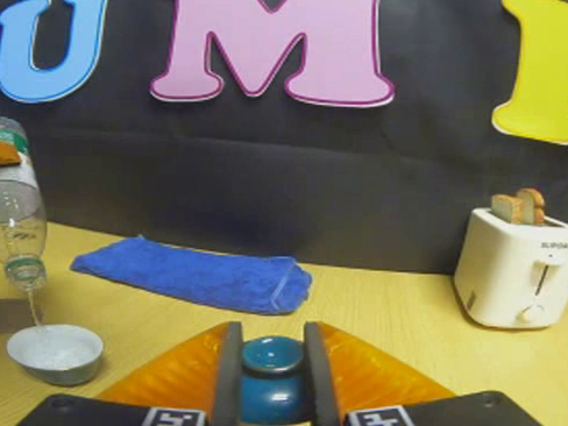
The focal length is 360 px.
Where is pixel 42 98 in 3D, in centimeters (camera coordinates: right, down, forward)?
(-49.8, -27.1, 55.7)

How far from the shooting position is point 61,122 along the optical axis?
571 millimetres

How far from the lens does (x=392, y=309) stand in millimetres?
433

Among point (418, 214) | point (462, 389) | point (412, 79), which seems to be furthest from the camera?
point (418, 214)

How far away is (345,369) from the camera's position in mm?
104

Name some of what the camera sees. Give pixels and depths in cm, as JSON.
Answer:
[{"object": "teacup lid", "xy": [271, 380], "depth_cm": 11.3}, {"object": "toaster", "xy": [519, 264], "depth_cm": 33.1}]

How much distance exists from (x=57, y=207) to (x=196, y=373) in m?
0.735

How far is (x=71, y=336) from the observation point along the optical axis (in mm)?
255

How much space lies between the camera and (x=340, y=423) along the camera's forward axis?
7.3 cm

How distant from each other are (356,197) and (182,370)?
462 mm

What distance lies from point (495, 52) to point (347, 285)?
1.564 feet

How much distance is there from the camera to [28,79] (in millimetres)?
557

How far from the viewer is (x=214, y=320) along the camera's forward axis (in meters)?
0.383

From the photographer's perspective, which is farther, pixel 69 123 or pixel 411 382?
pixel 69 123

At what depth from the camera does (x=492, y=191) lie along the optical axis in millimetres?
486

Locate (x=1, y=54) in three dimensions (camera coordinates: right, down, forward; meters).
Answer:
(-0.628, -0.408, 0.489)

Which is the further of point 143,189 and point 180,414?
point 143,189

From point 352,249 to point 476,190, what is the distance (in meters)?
0.234
